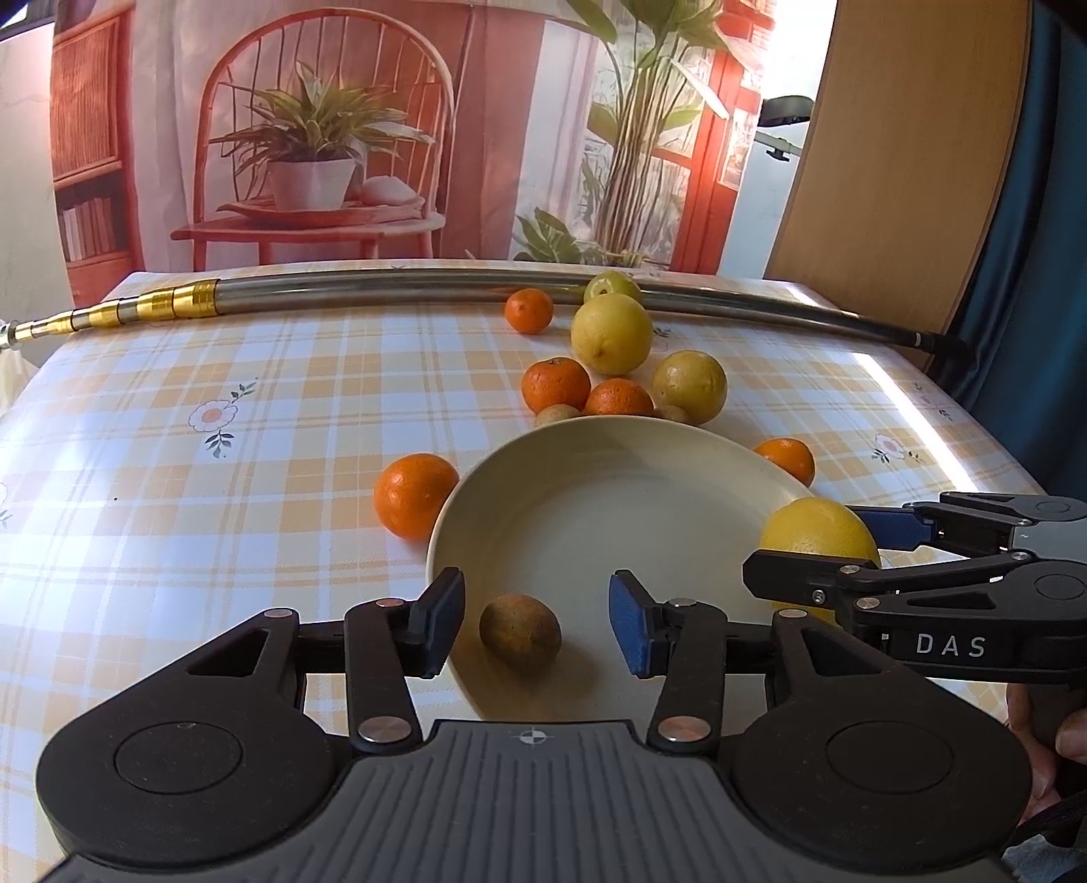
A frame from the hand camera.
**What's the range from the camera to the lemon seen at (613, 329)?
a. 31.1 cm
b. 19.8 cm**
a

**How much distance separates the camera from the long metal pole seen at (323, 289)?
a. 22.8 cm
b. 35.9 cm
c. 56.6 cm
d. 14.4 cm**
b

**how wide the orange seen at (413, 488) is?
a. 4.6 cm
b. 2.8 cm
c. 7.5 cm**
b

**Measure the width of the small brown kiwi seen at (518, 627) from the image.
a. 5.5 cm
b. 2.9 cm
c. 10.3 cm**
b

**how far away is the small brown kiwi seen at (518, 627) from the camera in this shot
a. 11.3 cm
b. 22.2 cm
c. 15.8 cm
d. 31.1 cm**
c

